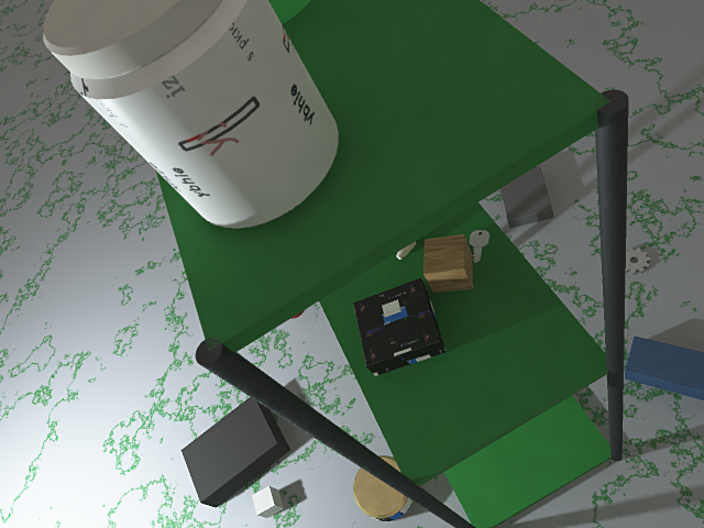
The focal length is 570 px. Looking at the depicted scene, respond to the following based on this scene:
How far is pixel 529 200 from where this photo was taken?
96.8 centimetres

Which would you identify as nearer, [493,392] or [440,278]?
[493,392]

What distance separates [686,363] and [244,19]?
29.21 inches

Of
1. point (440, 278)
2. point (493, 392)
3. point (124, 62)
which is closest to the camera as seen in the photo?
point (124, 62)

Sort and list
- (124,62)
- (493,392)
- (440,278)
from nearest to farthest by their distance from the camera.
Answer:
(124,62), (493,392), (440,278)

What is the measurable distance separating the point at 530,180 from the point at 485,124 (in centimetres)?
76.5

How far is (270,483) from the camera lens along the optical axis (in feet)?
2.977

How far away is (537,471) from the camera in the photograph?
760mm

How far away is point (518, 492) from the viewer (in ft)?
2.479

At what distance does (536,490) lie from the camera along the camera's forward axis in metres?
0.749

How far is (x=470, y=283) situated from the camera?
1.875ft

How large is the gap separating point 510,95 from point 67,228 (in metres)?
1.443

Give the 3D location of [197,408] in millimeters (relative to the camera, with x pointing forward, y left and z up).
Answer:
(1034, 277, -260)

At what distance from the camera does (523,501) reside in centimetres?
74.8

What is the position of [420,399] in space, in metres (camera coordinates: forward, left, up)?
(0.541, -0.065, -0.129)

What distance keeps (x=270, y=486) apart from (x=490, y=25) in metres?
0.763

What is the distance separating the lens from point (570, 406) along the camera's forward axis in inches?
30.96

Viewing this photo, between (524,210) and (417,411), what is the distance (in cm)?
53.5

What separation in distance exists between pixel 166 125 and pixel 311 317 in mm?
830

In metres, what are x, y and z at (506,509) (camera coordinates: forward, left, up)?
(0.750, -0.204, -0.324)

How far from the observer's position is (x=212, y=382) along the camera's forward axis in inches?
41.38
